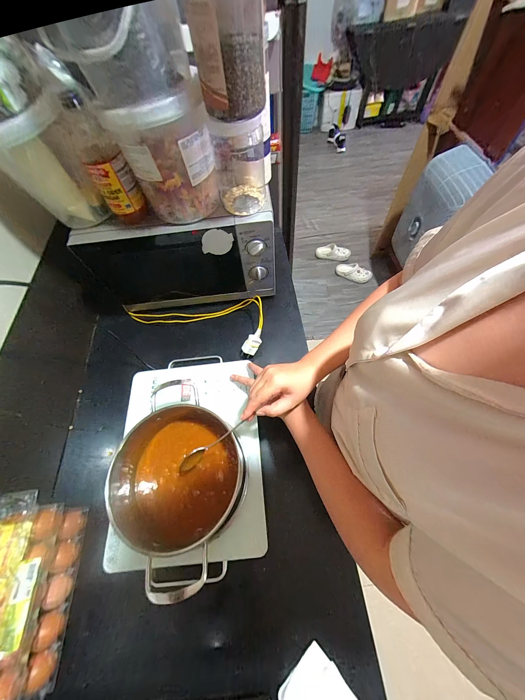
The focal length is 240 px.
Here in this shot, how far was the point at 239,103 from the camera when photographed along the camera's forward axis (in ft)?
1.080

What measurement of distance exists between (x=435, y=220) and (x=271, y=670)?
4.605 ft

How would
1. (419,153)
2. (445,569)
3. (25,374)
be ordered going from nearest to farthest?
(445,569) → (25,374) → (419,153)

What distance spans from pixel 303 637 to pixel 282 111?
99.8 cm

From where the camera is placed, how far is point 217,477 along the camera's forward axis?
43.5 cm

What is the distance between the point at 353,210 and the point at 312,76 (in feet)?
3.448

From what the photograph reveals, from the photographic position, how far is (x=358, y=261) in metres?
1.689

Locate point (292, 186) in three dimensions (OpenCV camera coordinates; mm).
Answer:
(93, -500, 731)

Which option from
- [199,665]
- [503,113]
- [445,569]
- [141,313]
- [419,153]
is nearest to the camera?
[445,569]

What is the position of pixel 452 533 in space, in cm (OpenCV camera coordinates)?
(13.2, 12.7, 16.6)

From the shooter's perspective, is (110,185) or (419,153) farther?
(419,153)

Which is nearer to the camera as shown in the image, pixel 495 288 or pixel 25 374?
pixel 495 288

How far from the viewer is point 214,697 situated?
0.363 meters

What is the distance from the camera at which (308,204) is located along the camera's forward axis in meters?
2.061

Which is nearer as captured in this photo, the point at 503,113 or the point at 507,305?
the point at 507,305

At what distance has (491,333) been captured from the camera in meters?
0.180

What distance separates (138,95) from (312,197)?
2.139 meters

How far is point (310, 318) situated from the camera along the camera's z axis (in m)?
1.626

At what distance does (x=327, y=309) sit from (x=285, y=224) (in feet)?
2.953

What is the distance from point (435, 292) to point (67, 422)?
29.86 inches

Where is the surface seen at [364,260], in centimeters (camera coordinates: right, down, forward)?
(72.7, -63.7, 170.7)

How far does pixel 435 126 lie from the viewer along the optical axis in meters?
1.046

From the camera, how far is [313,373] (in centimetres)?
39.1
